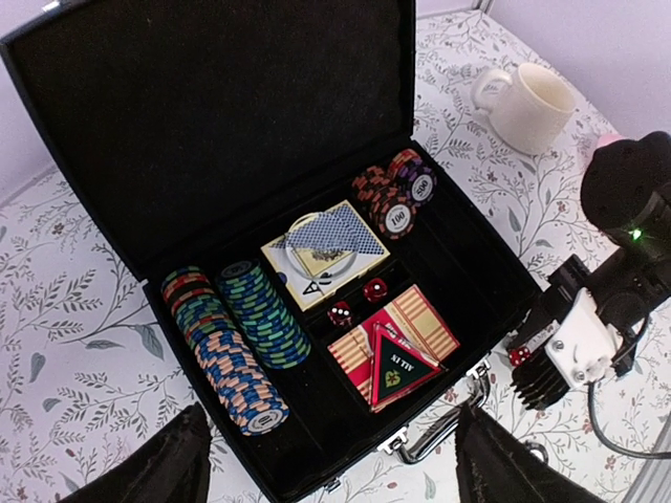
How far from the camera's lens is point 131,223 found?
233 mm

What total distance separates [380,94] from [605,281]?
247mm

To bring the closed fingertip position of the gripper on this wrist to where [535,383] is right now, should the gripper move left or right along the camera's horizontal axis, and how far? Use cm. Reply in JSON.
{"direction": "right", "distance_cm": 12.4}

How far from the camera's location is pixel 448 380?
254 millimetres

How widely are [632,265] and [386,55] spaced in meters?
0.260

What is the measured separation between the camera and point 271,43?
0.219 metres

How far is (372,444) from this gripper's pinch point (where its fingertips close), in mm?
168

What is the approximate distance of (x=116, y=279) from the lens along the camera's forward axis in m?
0.291

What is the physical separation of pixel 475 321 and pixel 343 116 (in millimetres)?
216

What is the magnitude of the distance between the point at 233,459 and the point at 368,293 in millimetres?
178

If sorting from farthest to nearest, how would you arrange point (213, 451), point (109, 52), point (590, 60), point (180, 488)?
point (590, 60), point (213, 451), point (109, 52), point (180, 488)

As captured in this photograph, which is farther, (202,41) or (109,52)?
(202,41)

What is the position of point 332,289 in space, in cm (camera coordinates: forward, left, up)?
(28.6, -0.1, -3.5)

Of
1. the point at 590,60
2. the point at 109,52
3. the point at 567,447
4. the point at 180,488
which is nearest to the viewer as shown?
the point at 180,488

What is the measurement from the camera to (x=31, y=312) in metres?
0.263

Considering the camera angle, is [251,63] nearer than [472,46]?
Yes

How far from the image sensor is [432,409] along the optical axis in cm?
27.7

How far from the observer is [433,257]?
1.058 ft

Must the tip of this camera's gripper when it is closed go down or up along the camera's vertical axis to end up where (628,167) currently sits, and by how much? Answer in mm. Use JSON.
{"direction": "up", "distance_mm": 96}

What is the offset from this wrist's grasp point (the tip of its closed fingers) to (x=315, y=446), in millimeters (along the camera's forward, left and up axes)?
(143, 13, -97)

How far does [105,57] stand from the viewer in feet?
0.521

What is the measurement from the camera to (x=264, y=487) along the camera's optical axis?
0.210 metres

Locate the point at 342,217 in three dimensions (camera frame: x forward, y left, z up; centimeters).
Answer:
(31.2, -0.9, 2.5)

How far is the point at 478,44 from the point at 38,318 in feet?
2.398

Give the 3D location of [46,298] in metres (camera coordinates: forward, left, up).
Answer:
(0.272, 0.280, -0.051)

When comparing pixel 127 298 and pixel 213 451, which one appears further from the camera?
pixel 127 298

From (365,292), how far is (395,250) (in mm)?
46
